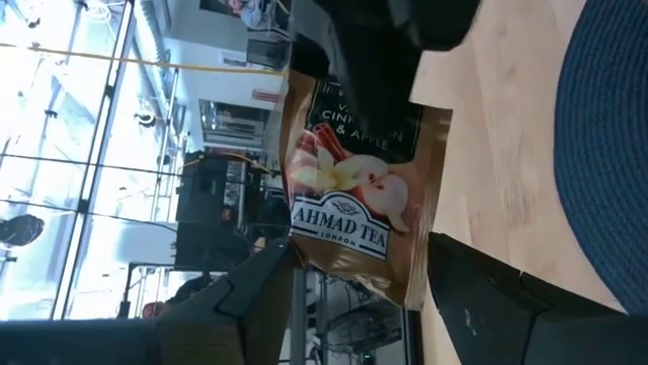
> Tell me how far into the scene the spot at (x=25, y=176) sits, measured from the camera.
3.12 metres
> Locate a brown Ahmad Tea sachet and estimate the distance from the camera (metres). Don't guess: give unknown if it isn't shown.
(x=356, y=193), 0.11 metres
